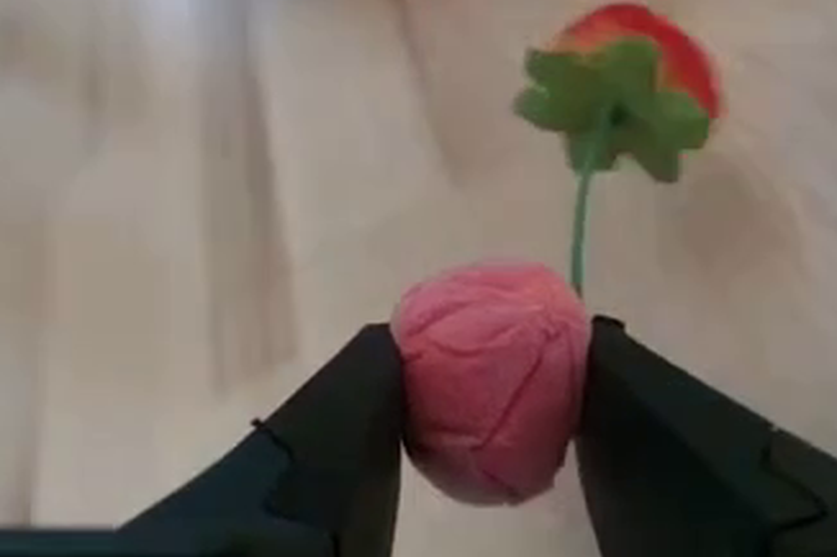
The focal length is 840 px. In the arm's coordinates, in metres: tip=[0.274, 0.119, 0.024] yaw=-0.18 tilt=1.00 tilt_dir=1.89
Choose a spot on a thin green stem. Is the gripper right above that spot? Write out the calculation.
Thin green stem: at (578, 224)
Where the gripper would land: (484, 356)
Offset right in the picture: about -0.001 m
Offset up in the picture: about 0.033 m
Picture right, in the arm's axes = (cos(yaw), sin(yaw)) = (cos(-0.18), sin(-0.18)) = (0.984, -0.179)
Picture up, in the arm's axes = (-sin(yaw), cos(yaw)) = (0.179, 0.984)
Move = offset right * picture right + offset up * picture up = -0.001 * (0.984, -0.179) + 0.033 * (0.179, 0.984) = (0.005, 0.033) m
New position = tip + move = (0.274, 0.119) + (0.005, 0.033) = (0.279, 0.152) m
Distance to move = sqrt(0.005^2 + 0.033^2) = 0.033 m
Lined up (within 0.02 m)? 0.033 >= 0.02, so no
